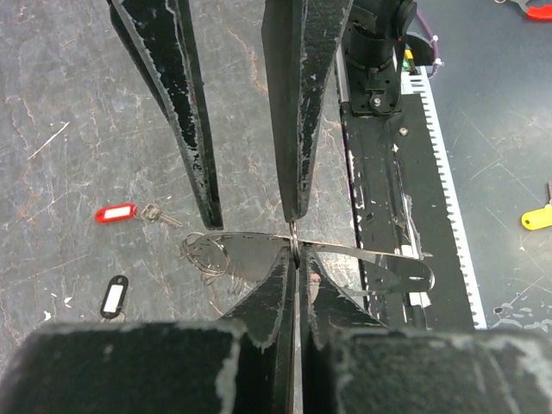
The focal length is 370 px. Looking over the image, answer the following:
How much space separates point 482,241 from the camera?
42.7cm

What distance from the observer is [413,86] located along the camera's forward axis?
51.7 centimetres

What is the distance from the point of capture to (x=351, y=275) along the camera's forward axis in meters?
0.423

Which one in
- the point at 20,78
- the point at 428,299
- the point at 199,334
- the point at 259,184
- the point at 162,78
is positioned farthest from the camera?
the point at 20,78

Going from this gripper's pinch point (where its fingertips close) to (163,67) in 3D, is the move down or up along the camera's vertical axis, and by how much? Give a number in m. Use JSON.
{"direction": "up", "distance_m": 0.050}

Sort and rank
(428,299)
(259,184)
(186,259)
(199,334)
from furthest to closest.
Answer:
(259,184)
(186,259)
(428,299)
(199,334)

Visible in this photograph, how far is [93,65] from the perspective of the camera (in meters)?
0.559

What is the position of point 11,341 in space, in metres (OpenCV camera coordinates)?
(-0.282, 0.145, 0.417)

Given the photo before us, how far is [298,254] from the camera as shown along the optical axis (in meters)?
0.137

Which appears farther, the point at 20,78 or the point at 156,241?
the point at 20,78

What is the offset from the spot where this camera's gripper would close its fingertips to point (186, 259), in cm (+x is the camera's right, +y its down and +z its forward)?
(-11.1, 4.1, 29.0)

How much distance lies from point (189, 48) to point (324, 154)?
0.409 meters

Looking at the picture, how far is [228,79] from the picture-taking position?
0.538 meters

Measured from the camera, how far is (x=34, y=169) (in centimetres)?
49.7

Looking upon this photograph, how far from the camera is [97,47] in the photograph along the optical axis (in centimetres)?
57.2

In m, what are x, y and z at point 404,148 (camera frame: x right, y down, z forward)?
(0.169, -0.076, 0.477)

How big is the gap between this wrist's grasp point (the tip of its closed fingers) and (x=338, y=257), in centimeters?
29.4

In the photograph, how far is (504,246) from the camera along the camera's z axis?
0.422 metres

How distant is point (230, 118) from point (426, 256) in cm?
30.9

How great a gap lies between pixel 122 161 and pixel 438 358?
0.514m

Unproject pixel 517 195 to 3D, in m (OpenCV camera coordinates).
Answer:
(0.304, -0.015, 0.445)

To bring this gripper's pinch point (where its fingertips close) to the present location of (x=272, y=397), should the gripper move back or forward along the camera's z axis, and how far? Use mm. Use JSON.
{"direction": "back", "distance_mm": 92}

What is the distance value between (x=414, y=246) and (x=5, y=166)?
0.524m

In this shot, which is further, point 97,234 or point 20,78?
point 20,78

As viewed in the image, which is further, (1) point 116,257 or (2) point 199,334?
(1) point 116,257

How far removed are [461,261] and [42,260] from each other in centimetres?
48.7

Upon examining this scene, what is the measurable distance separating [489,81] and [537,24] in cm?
15.0
